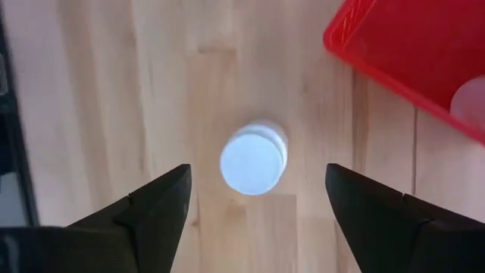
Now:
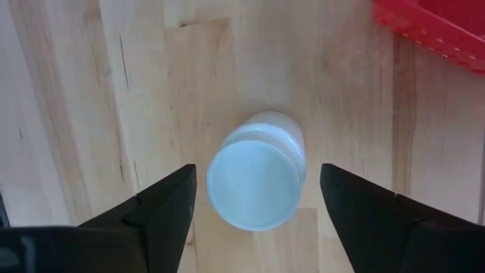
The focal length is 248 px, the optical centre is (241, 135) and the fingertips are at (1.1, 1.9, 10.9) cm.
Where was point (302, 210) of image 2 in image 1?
[285, 196]
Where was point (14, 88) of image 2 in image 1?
[57, 93]
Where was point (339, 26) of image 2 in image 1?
[314, 60]
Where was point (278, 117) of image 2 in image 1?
[269, 123]
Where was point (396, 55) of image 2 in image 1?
[354, 83]
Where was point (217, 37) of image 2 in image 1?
[226, 62]
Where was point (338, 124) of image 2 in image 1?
[313, 132]
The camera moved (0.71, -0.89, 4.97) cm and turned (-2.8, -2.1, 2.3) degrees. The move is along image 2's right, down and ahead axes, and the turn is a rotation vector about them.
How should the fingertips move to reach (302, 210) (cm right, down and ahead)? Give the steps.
Same point in image 1: (285, 196)
Lens distortion: small
Without the rotation = (285, 196) rotated by (2.8, 2.1, -2.3) degrees = (296, 182)
Shift in y = 182 − 210 = -28 px
Pixels from centre = 182 − 135 = 47 px
Depth = (focal length × move down − pixels from centre × move ahead) ÷ shift = (248 × (-0.89) − 47 × 4.97) ÷ (-28) = (-220.72 − 233.59) ÷ (-28) = -454.31 ÷ (-28) = 16.2 cm
Right of the camera = (x − centre x) × depth ÷ focal length = (302 − 241) × 16.2 ÷ 248 = 4.0 cm
Down from the camera = (y − centre y) × depth ÷ focal length = (210 − 135) × 16.2 ÷ 248 = 4.9 cm
From the fingertips = (right, down, depth) − fingertips = (4.0, 4.9, 16.2) − (1.1, 1.9, 10.9) = (2.9, 3.0, 5.3) cm
Would closing now pinch that exact spot? no
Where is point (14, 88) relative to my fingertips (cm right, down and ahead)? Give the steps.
Same point in image 1: (57, 93)
Lens distortion: small
Without the rotation = (57, 93) rotated by (2.8, 2.1, -2.3) degrees = (67, 89)
Shift in x = 67 − 14 = 53 px
Pixels from centre = 67 − 241 = -174 px
Depth = (focal length × move right − pixels from centre × move ahead) ÷ shift = (248 × 0.71 − (-174) × 4.97) ÷ 53 = (176.08 − (-864.78)) ÷ 53 = 1040.86 ÷ 53 = 19.6 cm
Right of the camera ≈ -18.2 cm
Down from the camera ≈ -3.7 cm
From the fingertips = (right, down, depth) − fingertips = (-18.2, -3.7, 19.6) − (1.1, 1.9, 10.9) = (-19.3, -5.6, 8.7) cm
Would closing now pinch that exact spot? no
